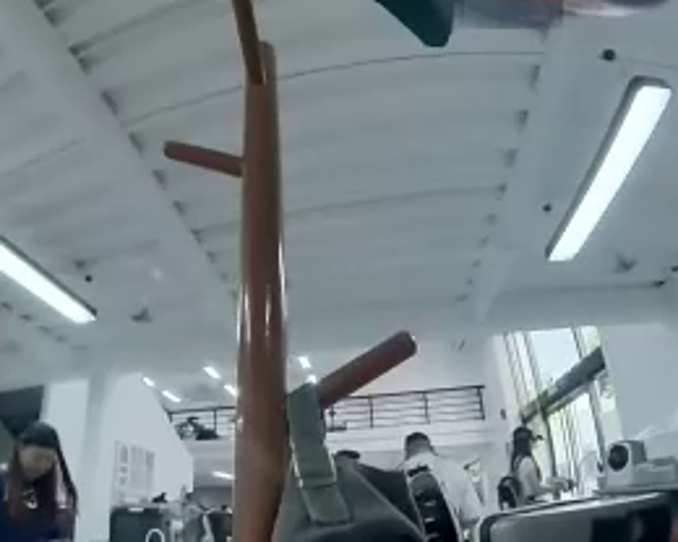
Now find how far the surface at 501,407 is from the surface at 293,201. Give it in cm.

466.6 cm

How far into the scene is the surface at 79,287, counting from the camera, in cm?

270.5 cm

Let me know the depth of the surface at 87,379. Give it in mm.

3246 mm

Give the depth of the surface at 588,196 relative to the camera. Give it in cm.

197.8 cm

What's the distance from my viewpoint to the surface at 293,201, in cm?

235.6 cm

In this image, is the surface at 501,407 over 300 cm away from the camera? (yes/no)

Yes

